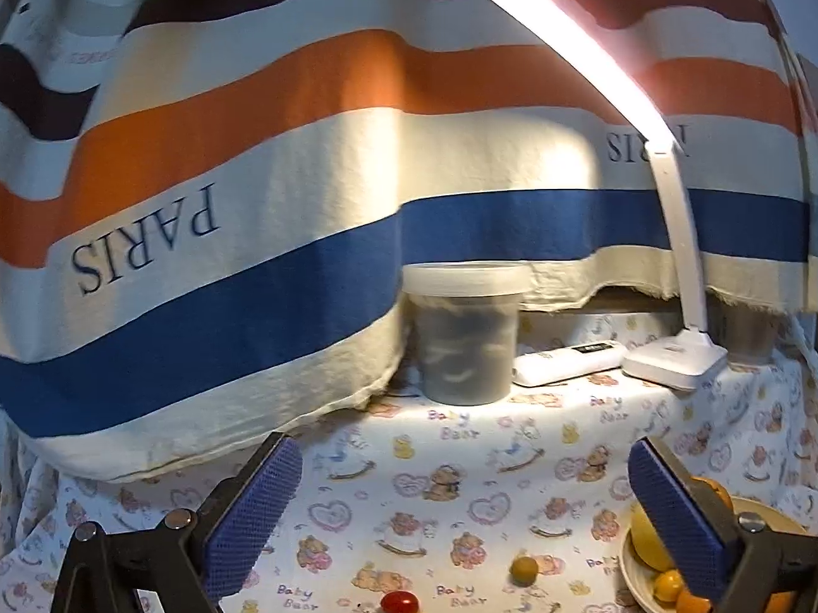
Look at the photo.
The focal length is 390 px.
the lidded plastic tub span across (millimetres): 85
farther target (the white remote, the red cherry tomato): white remote
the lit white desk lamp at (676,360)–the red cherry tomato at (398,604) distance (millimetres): 319
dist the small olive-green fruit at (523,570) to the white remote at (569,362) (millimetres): 193
